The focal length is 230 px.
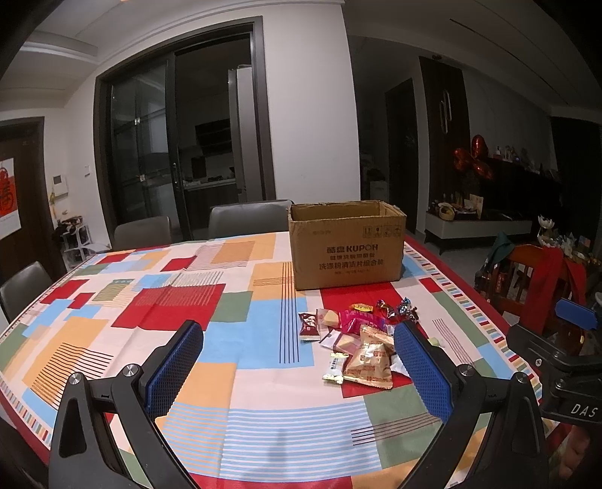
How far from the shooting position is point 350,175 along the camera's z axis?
152.2 cm

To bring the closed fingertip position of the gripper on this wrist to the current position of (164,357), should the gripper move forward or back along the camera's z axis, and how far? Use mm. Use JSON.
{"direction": "back", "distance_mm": 58}

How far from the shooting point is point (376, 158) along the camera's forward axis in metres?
3.606

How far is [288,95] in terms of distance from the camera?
127.8 cm

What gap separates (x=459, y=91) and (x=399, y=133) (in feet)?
3.809

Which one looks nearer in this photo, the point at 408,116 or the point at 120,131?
the point at 120,131

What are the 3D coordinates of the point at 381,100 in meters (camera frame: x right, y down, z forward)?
(1.378, -2.554, 3.014)

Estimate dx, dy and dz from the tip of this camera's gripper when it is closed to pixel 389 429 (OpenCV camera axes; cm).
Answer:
(10.4, 16.1, 6.1)

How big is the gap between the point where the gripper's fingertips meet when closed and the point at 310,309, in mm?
302

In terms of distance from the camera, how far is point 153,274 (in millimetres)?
607

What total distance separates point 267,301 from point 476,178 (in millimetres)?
2963

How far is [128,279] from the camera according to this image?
0.585 meters

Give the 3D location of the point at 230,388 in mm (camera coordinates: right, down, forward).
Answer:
(-91, 179, 265)

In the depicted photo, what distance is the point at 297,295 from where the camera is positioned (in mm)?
472

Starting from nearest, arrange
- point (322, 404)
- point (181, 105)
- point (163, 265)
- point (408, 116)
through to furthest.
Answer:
point (322, 404)
point (163, 265)
point (408, 116)
point (181, 105)

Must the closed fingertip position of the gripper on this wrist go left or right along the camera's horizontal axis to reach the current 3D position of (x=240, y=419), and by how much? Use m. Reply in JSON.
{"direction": "left", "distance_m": 0.069}

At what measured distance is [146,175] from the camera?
1.525 m

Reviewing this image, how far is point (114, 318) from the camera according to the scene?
40.2 cm

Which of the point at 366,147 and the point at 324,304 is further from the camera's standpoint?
the point at 366,147

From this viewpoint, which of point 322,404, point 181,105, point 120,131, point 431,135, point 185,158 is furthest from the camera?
point 185,158

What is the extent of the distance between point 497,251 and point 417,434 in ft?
1.964

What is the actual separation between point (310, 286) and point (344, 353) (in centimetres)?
19.3

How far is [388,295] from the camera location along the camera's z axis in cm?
43.9

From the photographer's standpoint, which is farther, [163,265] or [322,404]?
[163,265]

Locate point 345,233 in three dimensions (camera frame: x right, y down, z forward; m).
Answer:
(0.089, -0.042, 0.431)

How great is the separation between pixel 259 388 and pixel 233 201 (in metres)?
3.534

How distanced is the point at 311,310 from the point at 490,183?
3.149m
